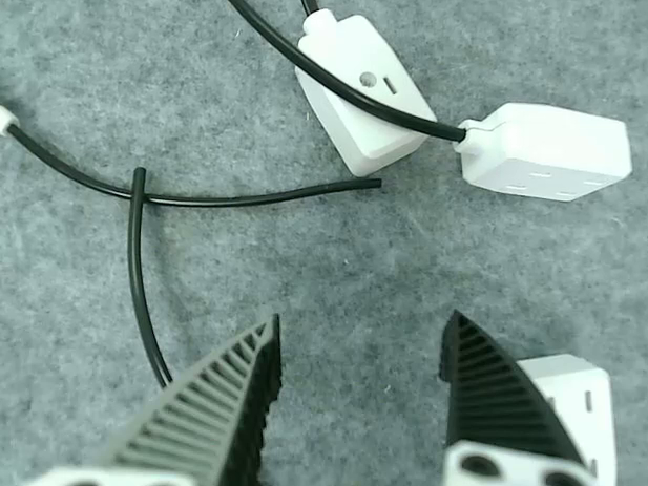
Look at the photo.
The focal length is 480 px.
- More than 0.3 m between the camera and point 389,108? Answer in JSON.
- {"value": false}
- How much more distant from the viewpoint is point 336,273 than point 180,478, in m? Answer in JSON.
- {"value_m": 0.083}
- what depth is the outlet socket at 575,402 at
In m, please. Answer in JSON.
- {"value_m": 0.137}
